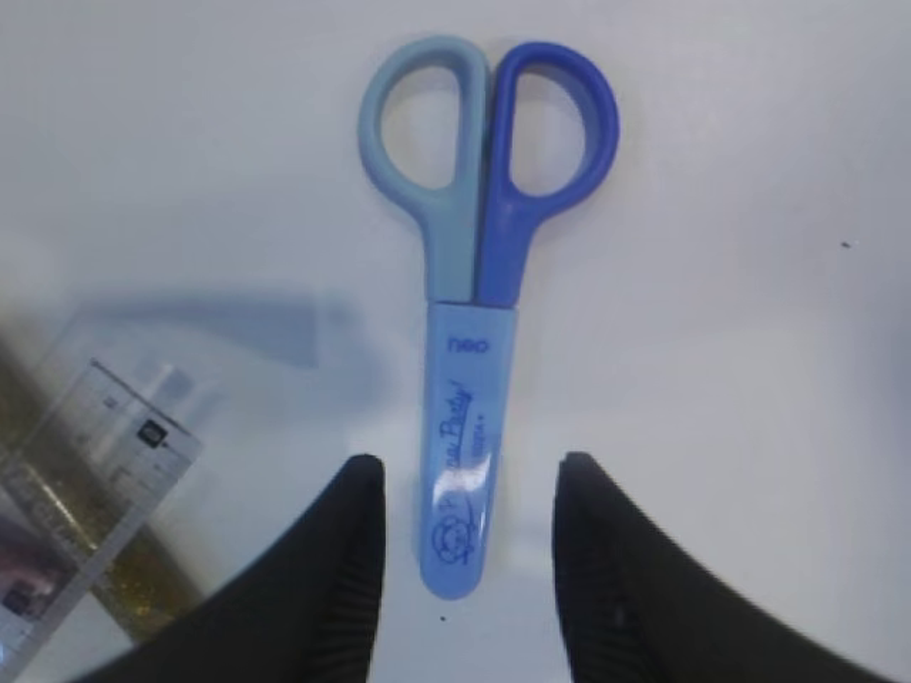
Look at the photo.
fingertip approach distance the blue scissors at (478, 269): 0.044 meters
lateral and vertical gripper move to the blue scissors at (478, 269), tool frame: right by 0.002 meters, up by 0.032 meters
